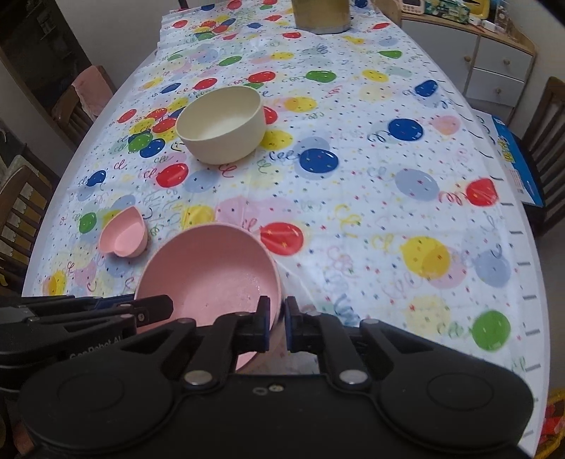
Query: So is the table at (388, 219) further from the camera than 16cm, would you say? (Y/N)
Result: Y
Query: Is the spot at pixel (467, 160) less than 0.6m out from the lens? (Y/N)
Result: Y
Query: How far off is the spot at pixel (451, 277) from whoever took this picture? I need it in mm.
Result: Looks like 208mm.
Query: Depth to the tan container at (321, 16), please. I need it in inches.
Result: Looks like 17.2in.
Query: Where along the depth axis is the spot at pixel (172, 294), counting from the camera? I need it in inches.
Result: 7.3in, roughly.
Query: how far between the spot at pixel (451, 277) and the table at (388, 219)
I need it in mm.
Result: Close to 87mm.
